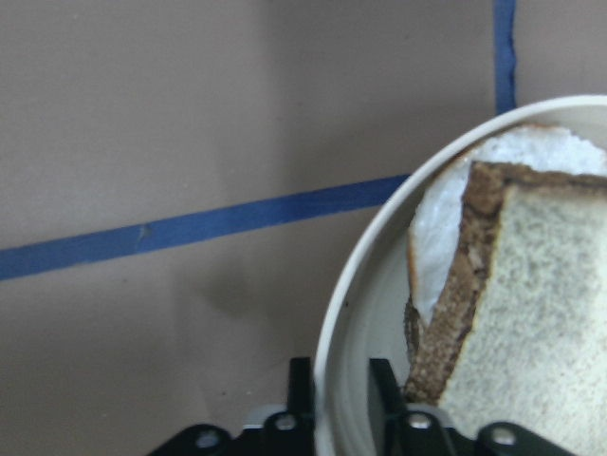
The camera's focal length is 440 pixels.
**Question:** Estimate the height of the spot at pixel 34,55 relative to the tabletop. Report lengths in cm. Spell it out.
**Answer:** zero centimetres

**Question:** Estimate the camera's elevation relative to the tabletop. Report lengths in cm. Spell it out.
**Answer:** fifteen centimetres

